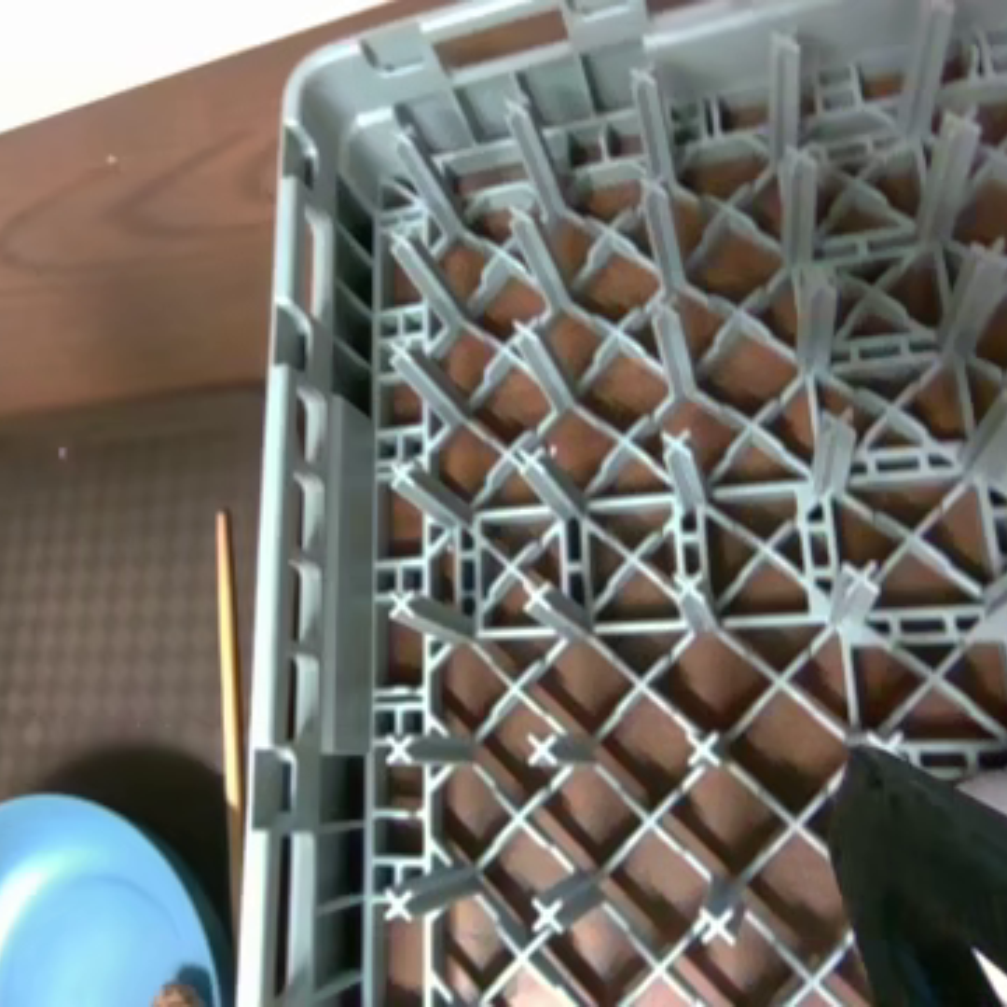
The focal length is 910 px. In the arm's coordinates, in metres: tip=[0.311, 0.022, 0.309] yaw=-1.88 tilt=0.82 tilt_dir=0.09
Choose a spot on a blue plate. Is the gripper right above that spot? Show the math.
Blue plate: at (68, 921)
Going straight down, the gripper lands at: (684, 803)
Error right in the picture ≈ -0.311 m
Error up in the picture ≈ -0.063 m
Picture right, in the arm's axes = (cos(yaw), sin(yaw)) = (cos(-1.88), sin(-1.88)) = (-0.304, -0.953)
Picture up, in the arm's axes = (-sin(yaw), cos(yaw)) = (0.953, -0.304)
Move = error right × picture right + error up × picture up = -0.311 × (-0.304, -0.953) + (-0.063) × (0.953, -0.304) = (0.035, 0.316) m
Goal = tip + move = (0.311, 0.022) + (0.035, 0.316) = (0.346, 0.338) m
Distance to move = √(0.035² + 0.316²) = 0.318 m
Lined up (within 0.02 m)? 0.318 ≥ 0.02, so no
